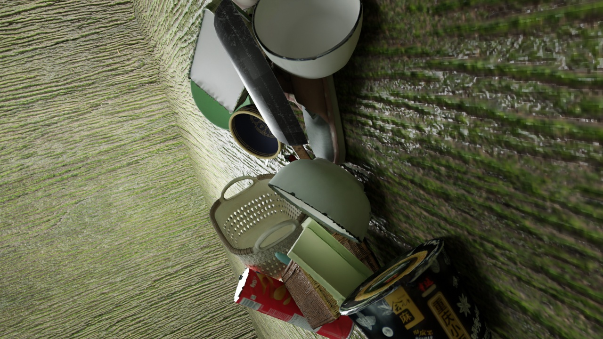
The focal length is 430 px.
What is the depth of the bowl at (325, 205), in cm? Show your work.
Edge pixels: (279, 170), (366, 233)
Actual size ≈ 15.0 cm
Size in the image = √((366 - 279)² + (233 - 170)²) = 107 px
Distance = focal length × actual size / size in the image = 430 × 15.0 / 107 = 60.3 cm
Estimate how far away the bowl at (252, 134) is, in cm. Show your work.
Edge pixels: (238, 109), (273, 158)
Actual size ≈ 11.5 cm
Size in the image = √((273 - 238)² + (158 - 109)²) = 60 px
Distance = focal length × actual size / size in the image = 430 × 11.5 / 60 = 82.4 cm
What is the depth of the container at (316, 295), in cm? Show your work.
Edge pixels: (295, 302), (372, 250)
Actual size ≈ 15.6 cm
Size in the image = √((372 - 295)² + (302 - 250)²) = 93 px
Distance = focal length × actual size / size in the image = 430 × 15.6 / 93 = 72.1 cm
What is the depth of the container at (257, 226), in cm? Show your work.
Edge pixels: (224, 186), (285, 267)
Actual size ≈ 21.8 cm
Size in the image = √((285 - 224)² + (267 - 186)²) = 101 px
Distance = focal length × actual size / size in the image = 430 × 21.8 / 101 = 92.8 cm
